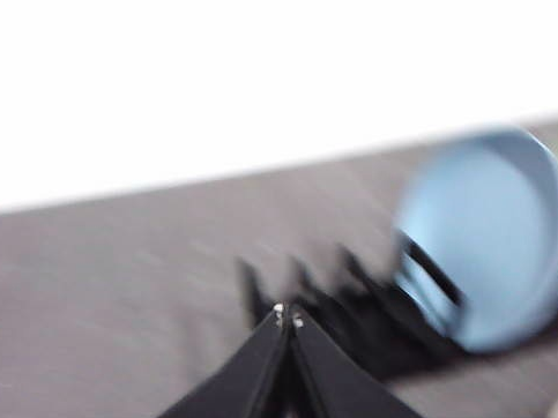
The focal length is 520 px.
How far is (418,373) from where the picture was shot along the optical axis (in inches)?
18.42

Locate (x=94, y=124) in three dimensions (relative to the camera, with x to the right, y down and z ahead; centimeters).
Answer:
(-26.3, -12.1, 75.7)

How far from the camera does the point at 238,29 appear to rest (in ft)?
2.46

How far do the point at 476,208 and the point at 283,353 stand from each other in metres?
0.44

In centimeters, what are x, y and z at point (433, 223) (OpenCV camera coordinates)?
(16.2, 1.5, 54.8)

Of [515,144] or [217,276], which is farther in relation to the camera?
[217,276]

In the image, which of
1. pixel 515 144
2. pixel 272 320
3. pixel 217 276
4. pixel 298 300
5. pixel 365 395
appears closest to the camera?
pixel 365 395

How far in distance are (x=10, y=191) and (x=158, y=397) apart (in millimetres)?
459

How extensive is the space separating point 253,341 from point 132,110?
707mm

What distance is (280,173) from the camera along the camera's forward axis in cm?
80.6

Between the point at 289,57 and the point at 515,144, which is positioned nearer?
the point at 515,144

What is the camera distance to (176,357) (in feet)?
1.63

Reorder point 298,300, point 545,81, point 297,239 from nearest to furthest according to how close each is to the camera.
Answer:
point 298,300 < point 297,239 < point 545,81

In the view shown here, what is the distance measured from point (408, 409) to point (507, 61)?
37.64 inches

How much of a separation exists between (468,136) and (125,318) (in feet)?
1.29

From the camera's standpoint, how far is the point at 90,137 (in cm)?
76.5

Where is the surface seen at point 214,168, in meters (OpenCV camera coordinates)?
(-0.103, -0.065, 0.837)

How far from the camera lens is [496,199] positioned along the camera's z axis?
486 mm

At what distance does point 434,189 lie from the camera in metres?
0.55

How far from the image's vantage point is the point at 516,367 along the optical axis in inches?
18.40

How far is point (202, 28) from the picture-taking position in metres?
0.74

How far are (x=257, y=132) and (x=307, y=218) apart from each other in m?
0.21

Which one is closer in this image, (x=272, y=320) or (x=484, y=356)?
(x=272, y=320)
